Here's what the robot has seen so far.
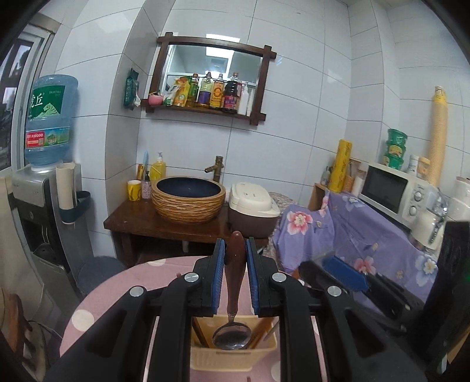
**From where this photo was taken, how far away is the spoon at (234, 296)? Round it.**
13cm

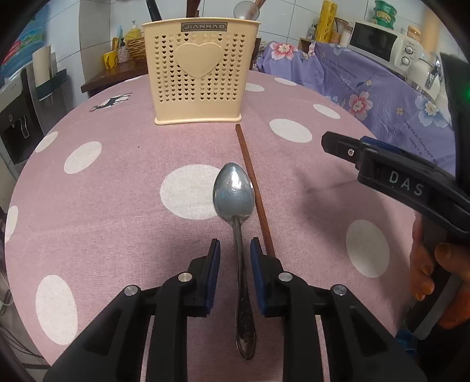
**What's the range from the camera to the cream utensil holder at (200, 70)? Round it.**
18cm

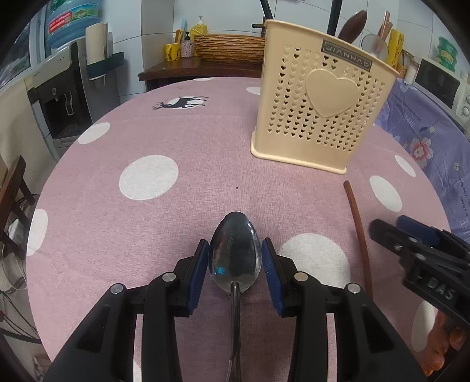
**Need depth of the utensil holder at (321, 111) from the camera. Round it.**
15cm

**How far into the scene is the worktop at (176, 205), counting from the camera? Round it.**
16cm

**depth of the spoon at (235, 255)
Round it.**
11cm

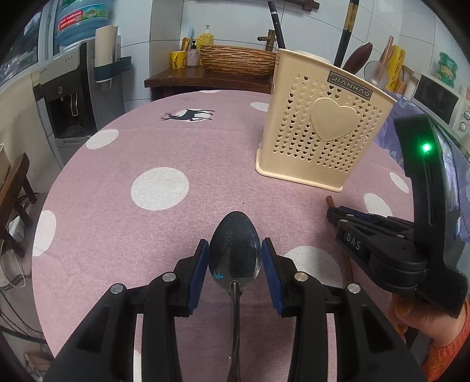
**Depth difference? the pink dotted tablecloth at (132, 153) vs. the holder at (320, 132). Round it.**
6cm

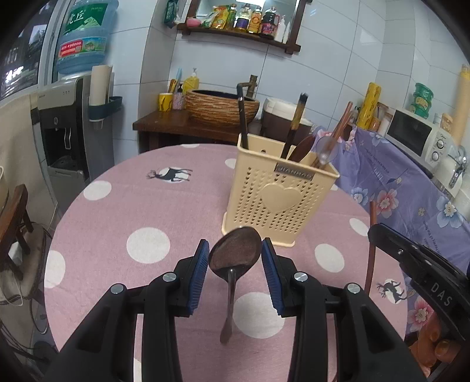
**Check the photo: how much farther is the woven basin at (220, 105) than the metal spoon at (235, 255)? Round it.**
59cm

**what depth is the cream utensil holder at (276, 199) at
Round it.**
24cm

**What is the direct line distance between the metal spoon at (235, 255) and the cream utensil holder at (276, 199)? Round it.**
14cm

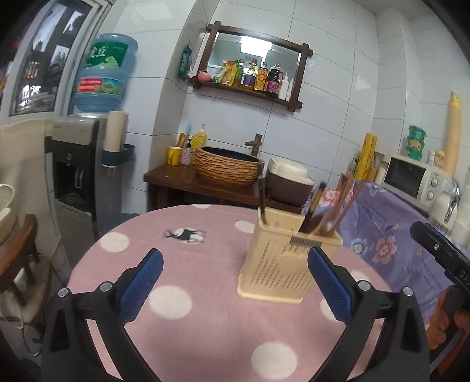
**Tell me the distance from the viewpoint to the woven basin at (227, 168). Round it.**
82cm

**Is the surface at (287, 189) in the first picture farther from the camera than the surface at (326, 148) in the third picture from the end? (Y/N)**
Y

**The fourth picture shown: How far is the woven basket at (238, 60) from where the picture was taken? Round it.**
57cm

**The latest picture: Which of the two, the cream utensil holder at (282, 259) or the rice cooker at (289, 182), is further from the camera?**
the rice cooker

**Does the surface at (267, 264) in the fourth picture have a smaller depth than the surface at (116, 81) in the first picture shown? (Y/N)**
Y

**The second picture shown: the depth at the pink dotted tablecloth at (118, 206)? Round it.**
15cm

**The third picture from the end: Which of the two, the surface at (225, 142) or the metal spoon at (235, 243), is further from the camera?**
the surface at (225, 142)

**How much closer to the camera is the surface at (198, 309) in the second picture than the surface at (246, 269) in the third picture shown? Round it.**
5cm

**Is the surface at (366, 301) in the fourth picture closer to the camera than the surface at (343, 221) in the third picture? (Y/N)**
Y

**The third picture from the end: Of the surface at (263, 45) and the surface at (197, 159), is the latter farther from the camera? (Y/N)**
N

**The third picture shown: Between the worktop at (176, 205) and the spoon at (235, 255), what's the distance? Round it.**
8cm

